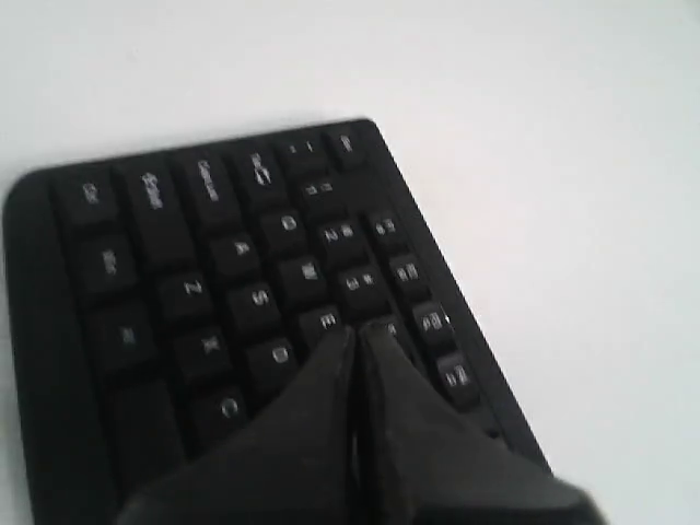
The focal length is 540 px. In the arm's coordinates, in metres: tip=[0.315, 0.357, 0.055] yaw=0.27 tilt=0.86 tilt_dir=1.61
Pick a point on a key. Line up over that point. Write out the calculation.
Key: pixel (147, 434)
Where the gripper would land: (294, 433)
Offset right in the picture ~ -0.045 m
Offset up in the picture ~ -0.005 m
Picture right, in the arm's axes = (cos(yaw), sin(yaw)) = (cos(0.27), sin(0.27)) = (0.964, 0.267)
Picture up, in the arm's axes = (-sin(yaw), cos(yaw)) = (-0.267, 0.964)
Move = offset right * picture right + offset up * picture up = -0.045 * (0.964, 0.267) + (-0.005) * (-0.267, 0.964) = (-0.042, -0.017) m
Target = tip + move = (0.315, 0.357) + (-0.042, -0.017) = (0.273, 0.340) m
Distance to move = sqrt((-0.042)**2 + (-0.017)**2) = 0.045 m
Lined up already (within 0.02 m)? 0.045 >= 0.02, so no
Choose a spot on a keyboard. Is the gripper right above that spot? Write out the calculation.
Keyboard: pixel (181, 278)
Where the gripper would land: (294, 433)
Offset right in the picture ~ -0.043 m
Offset up in the picture ~ 0.042 m
Picture right, in the arm's axes = (cos(yaw), sin(yaw)) = (cos(0.27), sin(0.27)) = (0.964, 0.267)
Picture up, in the arm's axes = (-sin(yaw), cos(yaw)) = (-0.267, 0.964)
Move = offset right * picture right + offset up * picture up = -0.043 * (0.964, 0.267) + 0.042 * (-0.267, 0.964) = (-0.053, 0.029) m
Target = tip + move = (0.315, 0.357) + (-0.053, 0.029) = (0.262, 0.386) m
Distance to move = sqrt((-0.053)**2 + 0.029**2) = 0.060 m
Lined up (within 0.02 m)? 0.060 >= 0.02, so no
